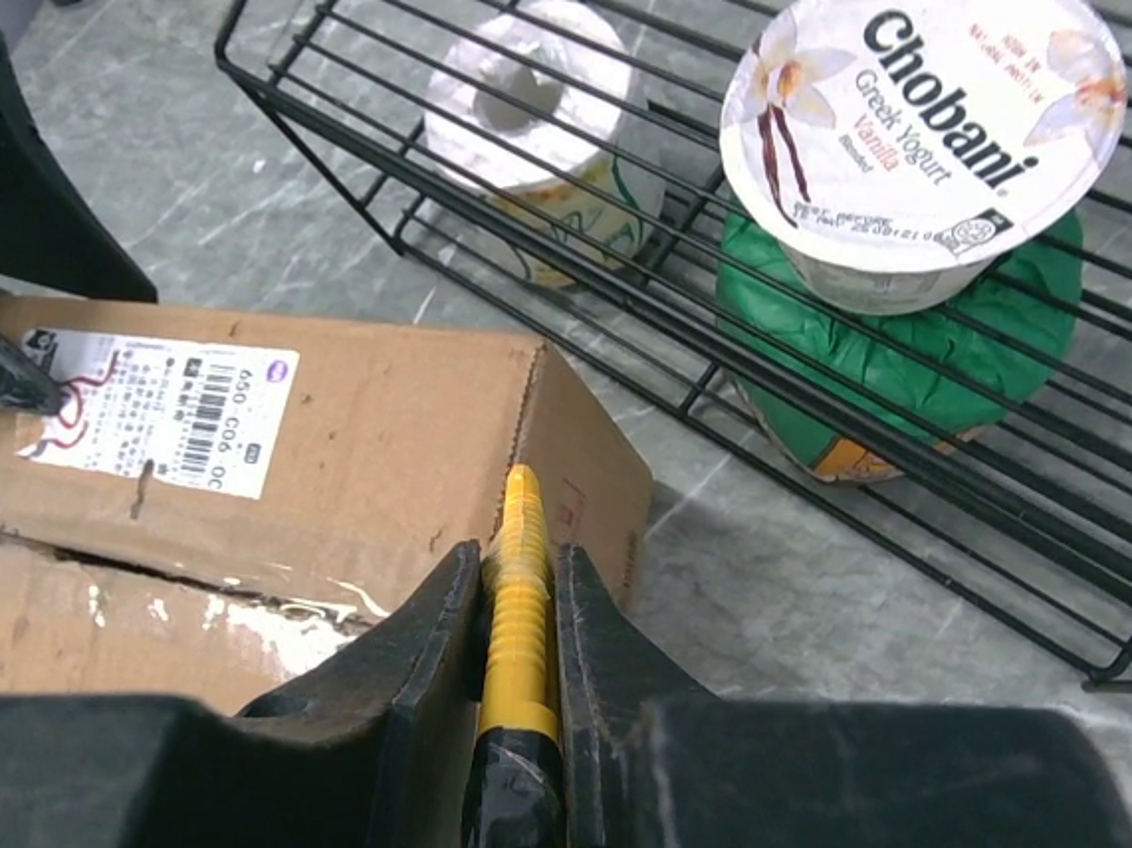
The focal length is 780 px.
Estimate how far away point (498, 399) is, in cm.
22.7
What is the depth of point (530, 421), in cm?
22.3
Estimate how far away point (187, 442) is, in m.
0.259
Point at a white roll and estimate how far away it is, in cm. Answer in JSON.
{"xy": [466, 153], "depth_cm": 34.7}
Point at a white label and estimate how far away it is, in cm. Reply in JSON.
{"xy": [185, 407], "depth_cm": 26.3}
